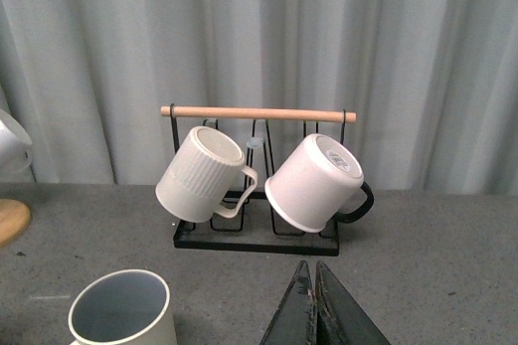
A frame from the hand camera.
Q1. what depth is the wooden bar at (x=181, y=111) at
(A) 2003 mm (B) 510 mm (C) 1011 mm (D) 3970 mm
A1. B

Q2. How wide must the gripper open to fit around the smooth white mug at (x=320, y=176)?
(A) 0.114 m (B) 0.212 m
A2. A

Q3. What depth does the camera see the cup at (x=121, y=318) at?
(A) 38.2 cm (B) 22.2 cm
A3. A

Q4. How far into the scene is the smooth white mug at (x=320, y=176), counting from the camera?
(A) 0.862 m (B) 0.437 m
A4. B

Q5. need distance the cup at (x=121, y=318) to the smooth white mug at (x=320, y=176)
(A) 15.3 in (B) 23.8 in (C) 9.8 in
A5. C

